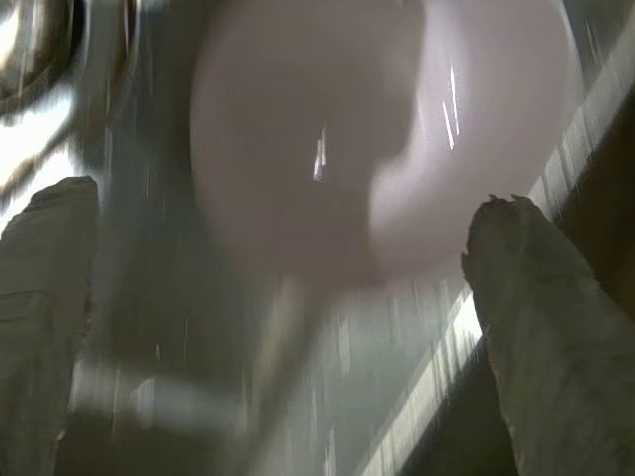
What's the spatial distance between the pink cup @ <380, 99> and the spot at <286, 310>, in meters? 0.096
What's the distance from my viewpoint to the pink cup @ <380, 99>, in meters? 0.252
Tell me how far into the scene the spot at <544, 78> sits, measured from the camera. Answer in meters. 0.266
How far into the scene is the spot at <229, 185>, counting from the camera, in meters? 0.244
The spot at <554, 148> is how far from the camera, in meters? 0.279
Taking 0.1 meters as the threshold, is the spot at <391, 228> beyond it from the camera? Yes.
